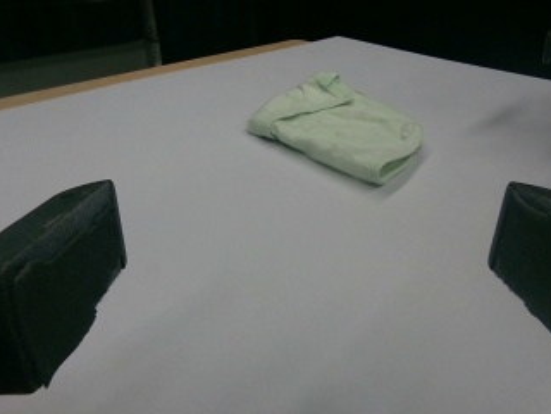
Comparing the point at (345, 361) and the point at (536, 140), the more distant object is the point at (536, 140).
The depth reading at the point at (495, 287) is 18.9cm.
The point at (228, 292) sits 18.1cm from the camera.
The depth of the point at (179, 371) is 14.6cm.
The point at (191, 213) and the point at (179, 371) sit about 10.6cm from each other.
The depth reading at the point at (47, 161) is 27.9cm.
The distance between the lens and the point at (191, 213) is 23.2cm.
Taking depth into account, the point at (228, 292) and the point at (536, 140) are 32.4cm apart.
